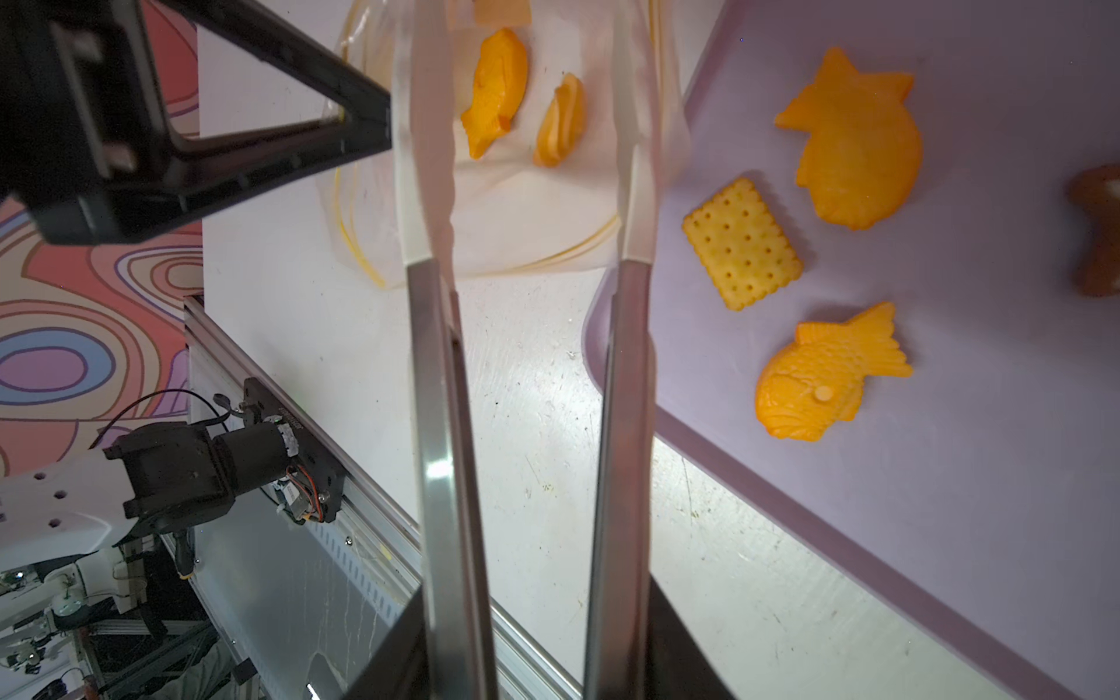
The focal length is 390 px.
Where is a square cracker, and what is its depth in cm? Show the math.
Position in the image: (742, 242)
Edge pixels: (711, 197), (770, 294)
Apparent size = √((770 − 711)² + (294 − 197)²) = 114 px
True size ≈ 4.9 cm
Distance = focal length × true size ÷ apparent size = 390 × 4.9 ÷ 114 = 16.8 cm
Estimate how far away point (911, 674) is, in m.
0.175
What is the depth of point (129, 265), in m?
0.512
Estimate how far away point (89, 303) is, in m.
0.498
